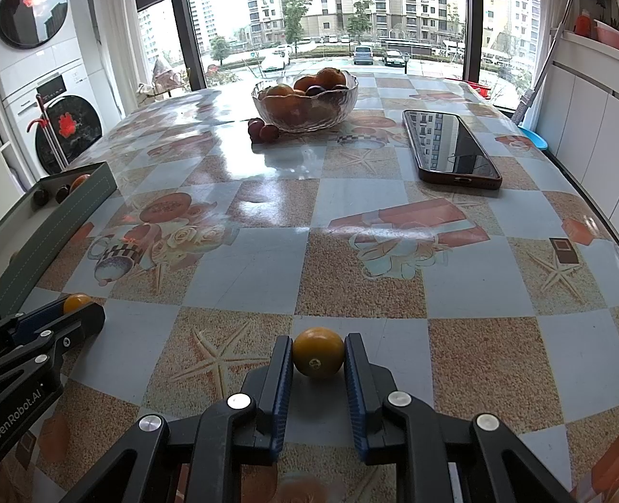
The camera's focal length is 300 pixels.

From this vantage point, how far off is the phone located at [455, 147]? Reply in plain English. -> Close to 24.3 cm.
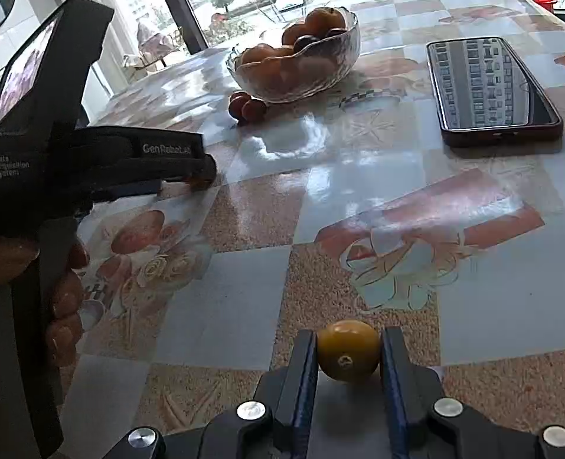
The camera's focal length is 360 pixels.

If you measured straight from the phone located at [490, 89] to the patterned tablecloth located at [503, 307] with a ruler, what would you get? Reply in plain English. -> Just about 16.0 cm.
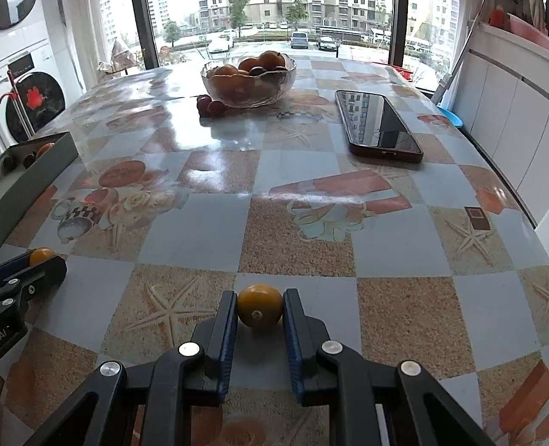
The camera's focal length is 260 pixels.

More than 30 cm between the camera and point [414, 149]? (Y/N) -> N.
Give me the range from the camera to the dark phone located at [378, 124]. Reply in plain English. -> I'd estimate 25.3 cm.
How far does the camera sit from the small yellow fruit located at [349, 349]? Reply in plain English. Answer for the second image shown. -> The small yellow fruit located at [349, 349] sits about 10.4 cm away.
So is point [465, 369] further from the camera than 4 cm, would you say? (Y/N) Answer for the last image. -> Y.
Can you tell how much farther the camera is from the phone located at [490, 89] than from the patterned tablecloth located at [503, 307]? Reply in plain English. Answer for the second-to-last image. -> Just about 8.5 cm.
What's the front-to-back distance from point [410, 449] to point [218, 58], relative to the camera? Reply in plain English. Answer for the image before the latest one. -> 47.4 cm, approximately.
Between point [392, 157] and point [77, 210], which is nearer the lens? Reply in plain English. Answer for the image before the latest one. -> Point [77, 210] sits closer.
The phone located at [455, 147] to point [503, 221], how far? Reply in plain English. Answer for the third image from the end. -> 10.0 cm
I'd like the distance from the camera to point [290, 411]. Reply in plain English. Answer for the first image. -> 10.9 cm.
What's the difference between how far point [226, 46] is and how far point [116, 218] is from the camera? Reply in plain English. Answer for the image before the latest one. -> Roughly 29.6 cm.
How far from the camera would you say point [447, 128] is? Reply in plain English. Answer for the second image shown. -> Approximately 18.5 cm.
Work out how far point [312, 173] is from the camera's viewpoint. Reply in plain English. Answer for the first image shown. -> About 24.0 cm from the camera.
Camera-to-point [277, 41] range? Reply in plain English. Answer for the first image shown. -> Approximately 245.3 cm.
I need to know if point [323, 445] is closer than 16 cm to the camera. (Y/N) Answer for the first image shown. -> Y.
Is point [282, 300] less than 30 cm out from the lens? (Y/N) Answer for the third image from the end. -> Y.
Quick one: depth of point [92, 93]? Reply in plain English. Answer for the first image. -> Its depth is about 120.4 cm.
